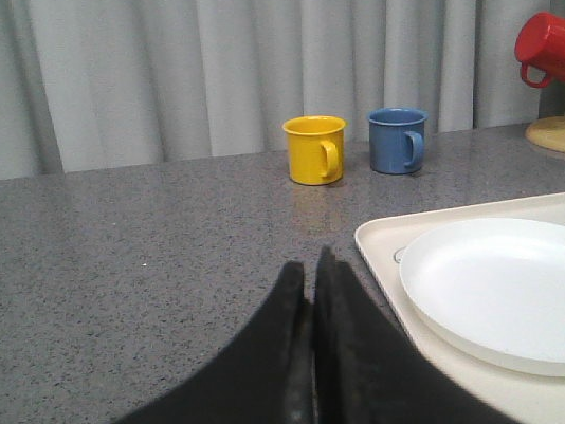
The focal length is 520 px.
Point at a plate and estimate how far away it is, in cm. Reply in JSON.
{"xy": [541, 298], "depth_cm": 39.6}
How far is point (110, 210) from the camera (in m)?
0.591
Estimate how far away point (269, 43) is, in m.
0.726
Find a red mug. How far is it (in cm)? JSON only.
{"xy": [554, 44], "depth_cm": 65.8}
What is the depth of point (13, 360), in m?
0.362
